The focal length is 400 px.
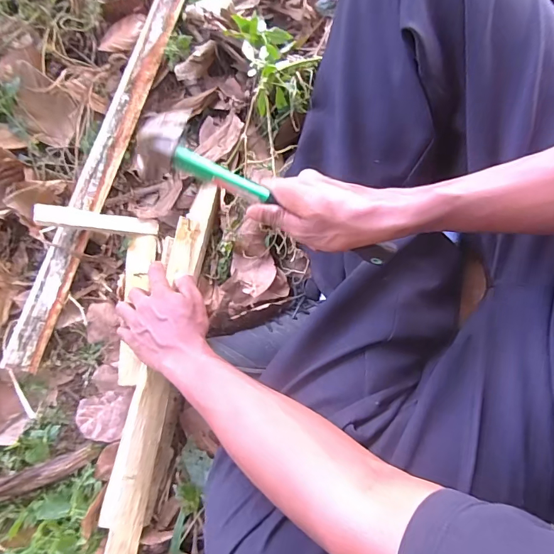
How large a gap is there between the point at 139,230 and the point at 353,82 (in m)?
0.337

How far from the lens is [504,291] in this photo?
0.417 metres

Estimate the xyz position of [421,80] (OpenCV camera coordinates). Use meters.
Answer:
(0.143, -0.194, 0.399)

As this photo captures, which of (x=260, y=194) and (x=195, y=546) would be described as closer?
(x=260, y=194)

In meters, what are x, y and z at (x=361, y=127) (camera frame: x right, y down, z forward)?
(0.091, -0.161, 0.434)

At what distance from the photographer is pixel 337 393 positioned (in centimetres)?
37.3

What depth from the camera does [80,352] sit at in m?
0.540

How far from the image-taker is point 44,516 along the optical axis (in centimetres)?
48.4

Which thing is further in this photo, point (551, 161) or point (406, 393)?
point (406, 393)

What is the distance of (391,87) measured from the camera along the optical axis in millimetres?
412

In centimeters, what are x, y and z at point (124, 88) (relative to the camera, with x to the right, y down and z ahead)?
(-21.8, -27.1, 57.8)

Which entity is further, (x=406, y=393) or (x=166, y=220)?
(x=166, y=220)

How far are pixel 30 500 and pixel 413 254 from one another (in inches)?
21.62

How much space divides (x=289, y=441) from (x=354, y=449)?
47mm

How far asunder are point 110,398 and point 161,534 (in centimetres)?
17.3

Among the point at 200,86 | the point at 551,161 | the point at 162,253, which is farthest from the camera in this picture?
the point at 200,86

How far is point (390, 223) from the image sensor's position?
34.3cm

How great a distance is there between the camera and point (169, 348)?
0.424 metres

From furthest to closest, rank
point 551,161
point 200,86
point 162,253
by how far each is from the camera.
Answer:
point 200,86, point 162,253, point 551,161

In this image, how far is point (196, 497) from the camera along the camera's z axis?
1.511ft

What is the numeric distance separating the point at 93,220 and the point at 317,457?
0.425 metres

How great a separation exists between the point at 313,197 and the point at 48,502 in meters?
0.486

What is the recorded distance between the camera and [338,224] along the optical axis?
1.149 feet
